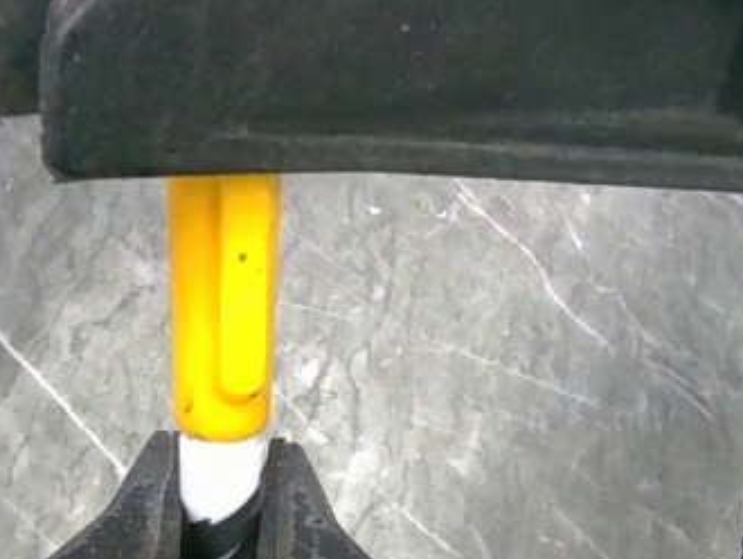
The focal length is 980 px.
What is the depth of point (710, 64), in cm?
9.3
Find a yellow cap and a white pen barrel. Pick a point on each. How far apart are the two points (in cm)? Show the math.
Yellow cap: at (224, 305), depth ≈ 9.6 cm
White pen barrel: at (224, 476), depth ≈ 10.9 cm
Difference across the image ≈ 1.9 cm
Depth difference = 10.9 − 9.6 = 1.3 cm
Distance = √(difference across the image² + depth difference²) = √(1.9² + 1.3²) = 2.3 cm
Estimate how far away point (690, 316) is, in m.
0.49
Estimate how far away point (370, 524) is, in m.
0.40
